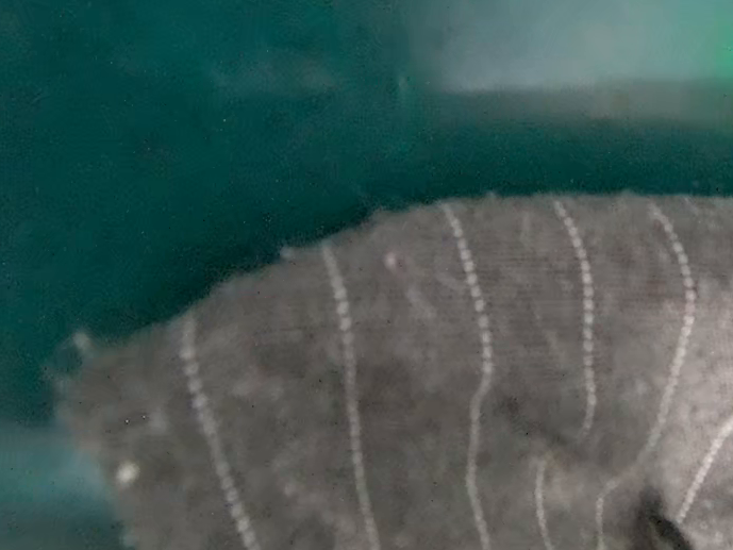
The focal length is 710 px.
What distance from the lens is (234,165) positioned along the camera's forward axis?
6.3cm

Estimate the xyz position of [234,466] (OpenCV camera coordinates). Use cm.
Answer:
(-1.0, 1.5, 6.6)

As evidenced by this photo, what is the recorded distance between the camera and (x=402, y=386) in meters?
0.067

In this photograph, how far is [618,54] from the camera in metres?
0.067

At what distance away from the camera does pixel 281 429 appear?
0.066 metres

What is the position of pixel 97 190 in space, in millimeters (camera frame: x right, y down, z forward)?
(-20, -7, 61)

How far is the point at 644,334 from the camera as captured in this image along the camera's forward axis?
0.072m

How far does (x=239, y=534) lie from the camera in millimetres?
68

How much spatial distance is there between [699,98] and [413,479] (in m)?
0.048

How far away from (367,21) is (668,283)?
40mm

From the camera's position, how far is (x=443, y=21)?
60mm

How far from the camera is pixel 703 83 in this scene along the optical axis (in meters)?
0.072

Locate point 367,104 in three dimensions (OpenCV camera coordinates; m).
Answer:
(0.000, -0.014, 0.063)

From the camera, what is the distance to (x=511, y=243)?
0.220 ft
